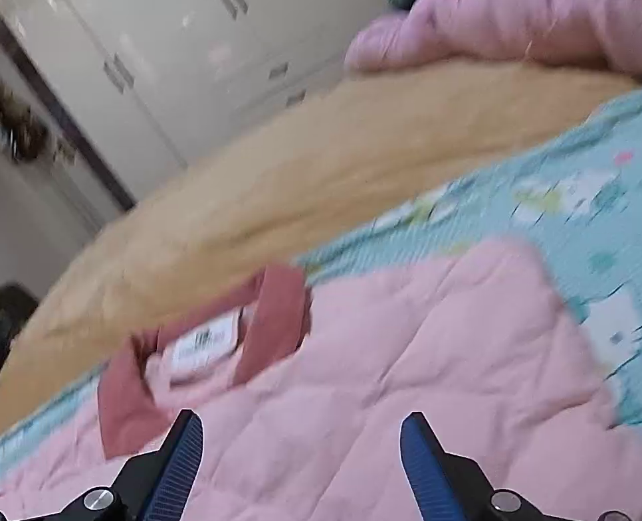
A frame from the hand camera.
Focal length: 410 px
Operator: distance from the spot at column 573, row 254 to the spot at column 100, row 124 (cm)? Number only.
Robot: 260.8
Operator: distance from the spot at column 60, row 341 to the spot at column 180, row 158 (cm)? Number only.
Robot: 190.3
Operator: distance from the spot at column 290, row 321 to the spot at column 195, row 520 (cm)? Number only.
Robot: 16.9
Operator: The spot at column 573, row 254 is how far from the camera (cm)? Number only.
Robot: 26.4
Operator: Relative to the camera, is the spot at column 211, row 320 farther off than the spot at column 180, row 158?
Robot: no
